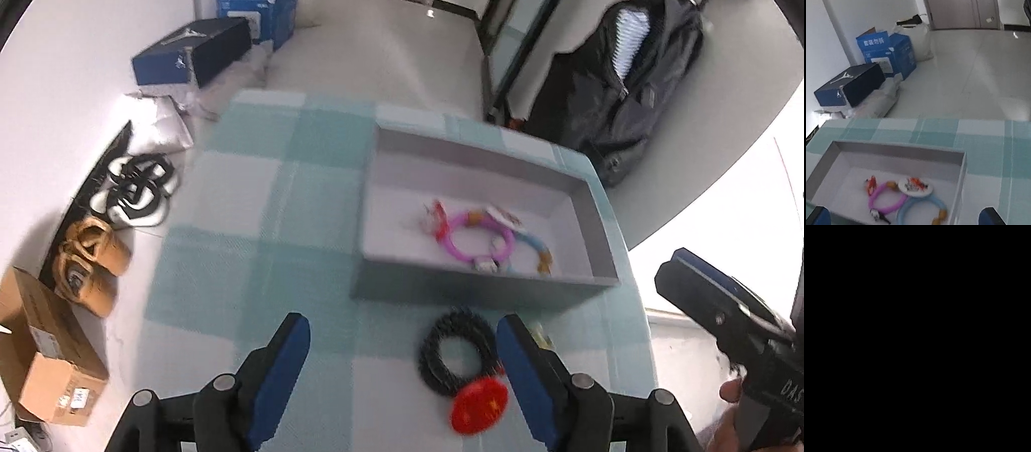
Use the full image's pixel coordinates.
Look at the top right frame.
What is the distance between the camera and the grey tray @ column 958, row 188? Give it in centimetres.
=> 16.7 centimetres
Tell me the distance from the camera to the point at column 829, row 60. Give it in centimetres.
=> 115.9 centimetres
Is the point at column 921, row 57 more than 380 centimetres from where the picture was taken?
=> no
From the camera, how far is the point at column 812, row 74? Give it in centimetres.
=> 105.6 centimetres
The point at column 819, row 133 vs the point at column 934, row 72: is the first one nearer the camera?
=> yes
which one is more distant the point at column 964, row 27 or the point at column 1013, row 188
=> the point at column 964, row 27
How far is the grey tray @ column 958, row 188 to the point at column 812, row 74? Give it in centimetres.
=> 113.4 centimetres
